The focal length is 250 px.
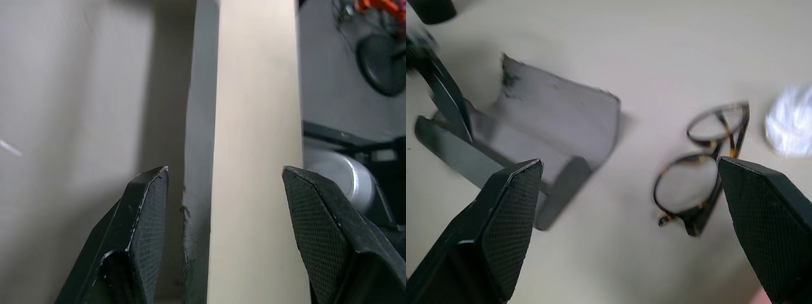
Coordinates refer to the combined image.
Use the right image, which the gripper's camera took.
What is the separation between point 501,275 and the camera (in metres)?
0.063

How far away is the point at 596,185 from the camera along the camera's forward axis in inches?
7.98

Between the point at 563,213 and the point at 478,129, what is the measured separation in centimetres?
11.5

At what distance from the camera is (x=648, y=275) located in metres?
0.156

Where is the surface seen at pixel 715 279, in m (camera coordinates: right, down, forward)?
(0.066, 0.077, 0.150)

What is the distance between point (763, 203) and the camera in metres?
0.071

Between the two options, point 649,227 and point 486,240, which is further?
point 649,227

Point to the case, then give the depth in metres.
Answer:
(552,136), 0.234 metres

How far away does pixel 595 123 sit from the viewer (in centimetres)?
23.6

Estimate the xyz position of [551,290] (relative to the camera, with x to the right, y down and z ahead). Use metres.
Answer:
(-0.033, 0.085, 0.152)

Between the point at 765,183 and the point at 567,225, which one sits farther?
the point at 567,225

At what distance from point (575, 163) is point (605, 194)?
35 millimetres

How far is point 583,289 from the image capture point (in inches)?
6.00

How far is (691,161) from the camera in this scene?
0.210 metres

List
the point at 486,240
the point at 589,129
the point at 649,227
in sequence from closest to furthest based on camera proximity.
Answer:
the point at 486,240 → the point at 649,227 → the point at 589,129

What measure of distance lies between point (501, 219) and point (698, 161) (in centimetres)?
17.9

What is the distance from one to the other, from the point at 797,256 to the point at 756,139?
0.605 feet

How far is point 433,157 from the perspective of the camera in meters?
0.237
